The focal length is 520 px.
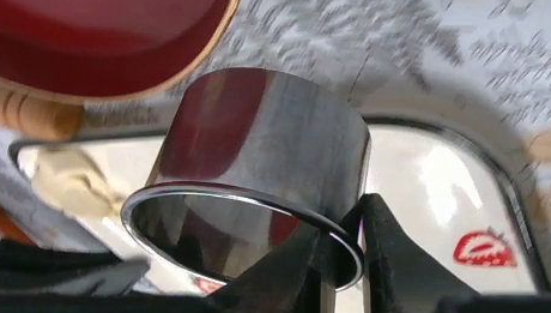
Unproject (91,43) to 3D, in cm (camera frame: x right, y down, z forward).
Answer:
(-8.6, -5.4, 25.9)

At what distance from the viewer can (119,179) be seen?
376 mm

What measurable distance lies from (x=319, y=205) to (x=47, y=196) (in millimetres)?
357

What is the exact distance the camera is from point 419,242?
0.895 feet

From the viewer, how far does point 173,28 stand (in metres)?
0.223

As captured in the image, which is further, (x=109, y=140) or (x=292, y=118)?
(x=109, y=140)

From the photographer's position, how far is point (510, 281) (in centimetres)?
26.4

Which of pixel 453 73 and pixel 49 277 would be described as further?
pixel 49 277

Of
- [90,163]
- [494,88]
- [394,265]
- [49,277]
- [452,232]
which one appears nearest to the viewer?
[394,265]

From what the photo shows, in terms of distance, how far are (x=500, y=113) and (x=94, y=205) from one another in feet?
1.050

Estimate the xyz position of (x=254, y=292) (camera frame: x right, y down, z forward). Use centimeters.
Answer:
(-0.3, 2.0, 8.1)

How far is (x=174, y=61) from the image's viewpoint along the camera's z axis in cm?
21.8

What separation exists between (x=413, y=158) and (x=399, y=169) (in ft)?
0.042

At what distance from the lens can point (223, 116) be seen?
122 mm

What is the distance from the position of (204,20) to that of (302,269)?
0.453 ft

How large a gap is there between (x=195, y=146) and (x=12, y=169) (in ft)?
1.287

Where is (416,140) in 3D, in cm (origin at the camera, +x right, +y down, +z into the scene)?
(5.9, -0.6, 20.9)

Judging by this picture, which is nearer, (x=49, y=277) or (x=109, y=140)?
(x=109, y=140)

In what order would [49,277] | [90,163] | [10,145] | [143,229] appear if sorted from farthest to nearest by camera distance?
[49,277] > [10,145] > [90,163] > [143,229]

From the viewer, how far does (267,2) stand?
7.70 inches

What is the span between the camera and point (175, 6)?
0.212 m

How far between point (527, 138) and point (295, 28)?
0.325 feet

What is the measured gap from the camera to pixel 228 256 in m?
0.156
